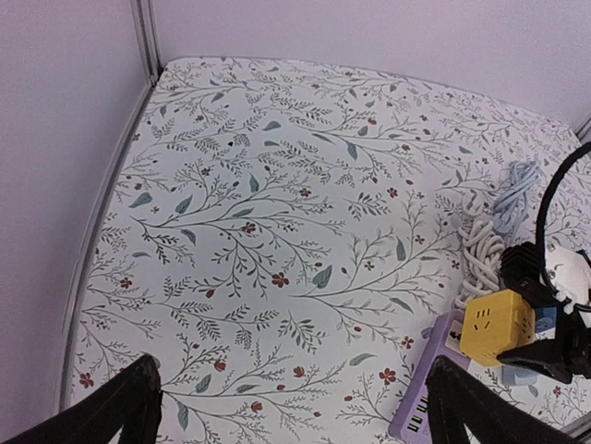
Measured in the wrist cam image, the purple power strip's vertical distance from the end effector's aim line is 0.21 m down.
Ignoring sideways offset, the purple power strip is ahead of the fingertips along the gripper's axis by 0.08 m.
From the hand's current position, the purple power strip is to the right.
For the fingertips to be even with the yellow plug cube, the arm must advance 0.12 m.
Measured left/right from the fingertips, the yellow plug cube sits 0.19 m right.
